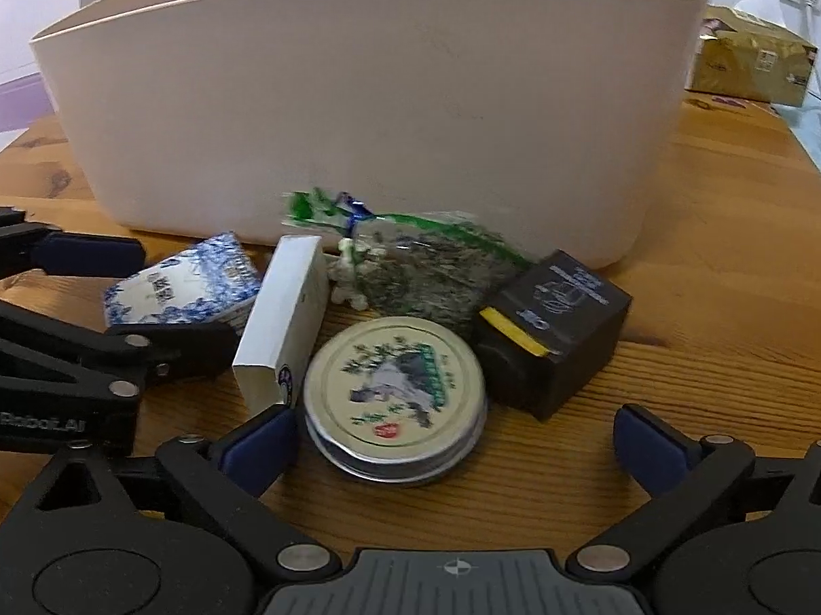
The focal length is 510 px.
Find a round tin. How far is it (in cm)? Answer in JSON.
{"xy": [394, 405], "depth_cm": 14.0}
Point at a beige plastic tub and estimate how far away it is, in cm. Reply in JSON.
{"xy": [500, 77], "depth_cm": 13.5}
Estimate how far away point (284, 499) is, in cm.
13.9
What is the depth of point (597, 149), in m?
0.151
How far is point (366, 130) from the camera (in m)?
0.155
